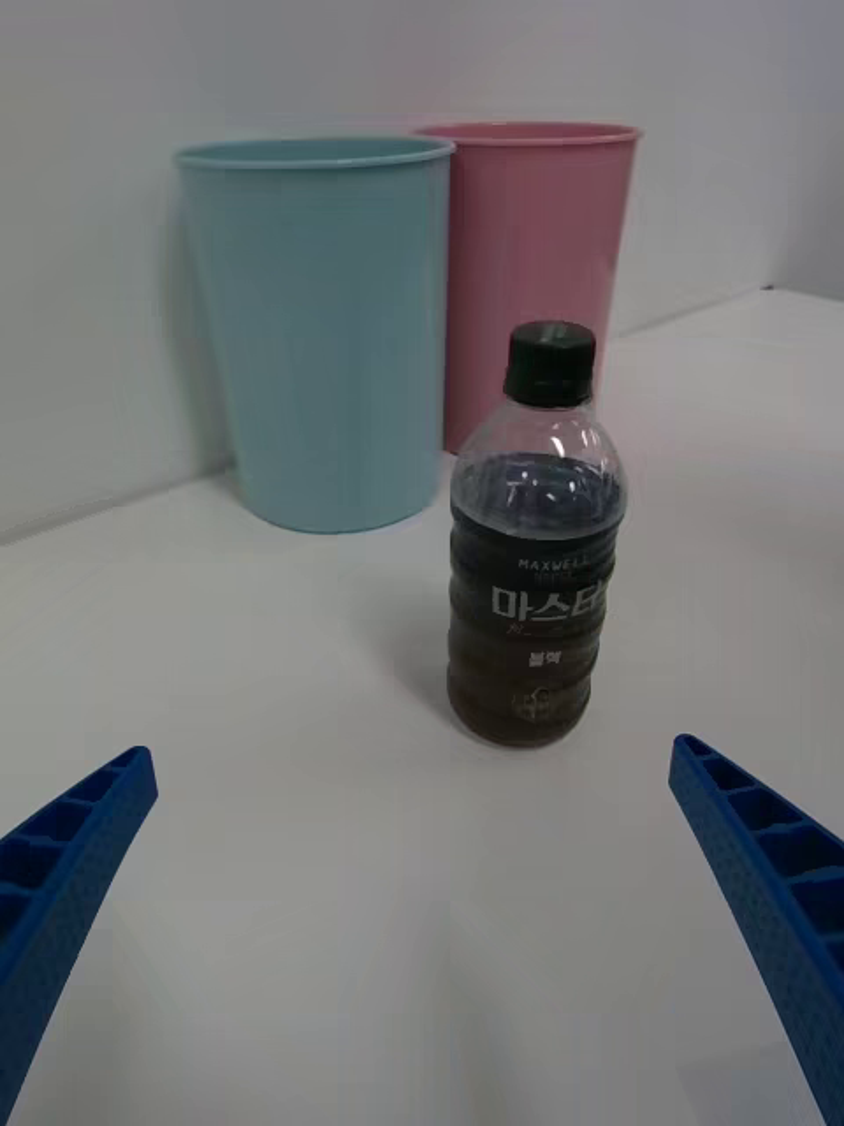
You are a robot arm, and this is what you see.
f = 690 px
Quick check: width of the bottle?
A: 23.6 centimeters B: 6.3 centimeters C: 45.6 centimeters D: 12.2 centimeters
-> B
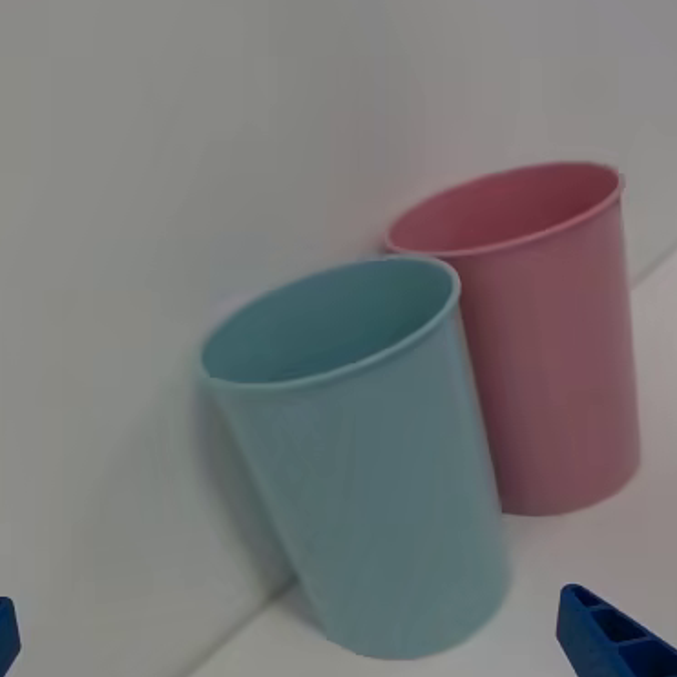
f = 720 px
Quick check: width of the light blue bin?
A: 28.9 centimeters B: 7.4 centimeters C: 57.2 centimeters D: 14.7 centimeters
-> D
